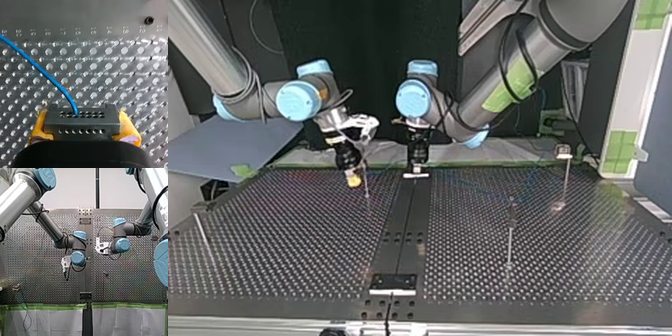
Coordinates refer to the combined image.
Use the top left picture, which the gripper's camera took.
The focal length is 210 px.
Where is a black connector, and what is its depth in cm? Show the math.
Location: (83, 119)
Edges: (44, 122), (119, 122)
Size in the image = 119 - 44 = 75 px
Actual size ~ 4.3 cm
Distance = focal length * actual size / size in the image = 210 * 4.3 / 75 = 12.0 cm
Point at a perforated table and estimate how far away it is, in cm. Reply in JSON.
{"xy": [156, 87], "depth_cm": 27.3}
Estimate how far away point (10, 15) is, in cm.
27.8
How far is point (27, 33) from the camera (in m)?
0.280
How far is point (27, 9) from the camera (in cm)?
27.3
